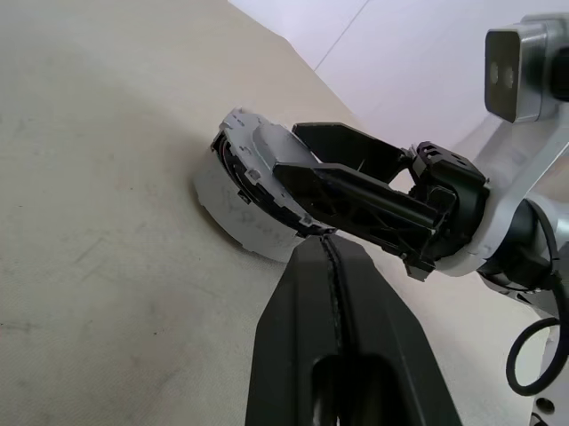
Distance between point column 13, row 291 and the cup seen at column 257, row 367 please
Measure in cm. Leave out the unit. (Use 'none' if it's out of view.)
none

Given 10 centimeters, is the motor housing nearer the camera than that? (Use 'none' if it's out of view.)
No

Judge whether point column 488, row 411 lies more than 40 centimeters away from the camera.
No

